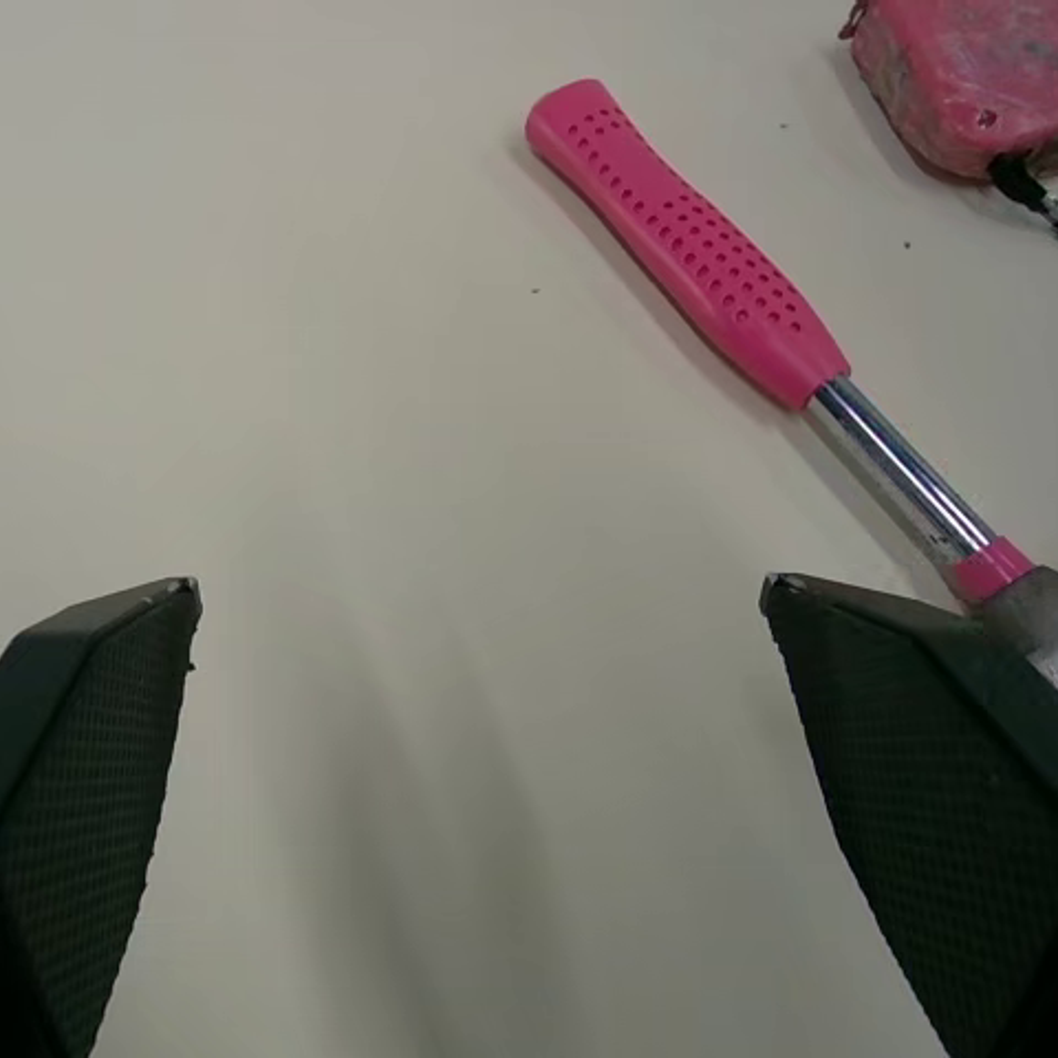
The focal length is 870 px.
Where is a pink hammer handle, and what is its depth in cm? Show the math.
Position in the image: (750, 309)
Edges: (653, 274), (719, 213)
Span in the image = sqrt((719 - 653)^2 + (274 - 213)^2) = 90 px
True span ≈ 2.1 cm
Distance = focal length * true span / span in the image = 870 * 2.1 / 90 = 20.3 cm
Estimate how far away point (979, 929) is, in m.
0.06
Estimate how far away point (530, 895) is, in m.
0.14
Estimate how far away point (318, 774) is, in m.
0.15
